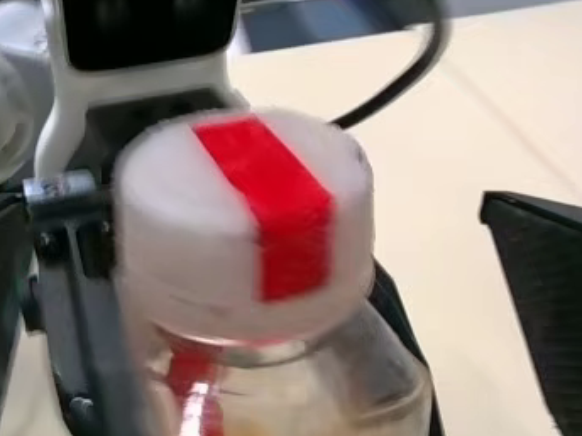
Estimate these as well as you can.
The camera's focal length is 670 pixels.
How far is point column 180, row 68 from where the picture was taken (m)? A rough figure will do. 0.15 m
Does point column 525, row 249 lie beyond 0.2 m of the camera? no
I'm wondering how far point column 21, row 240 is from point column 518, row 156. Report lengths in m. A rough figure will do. 0.47 m
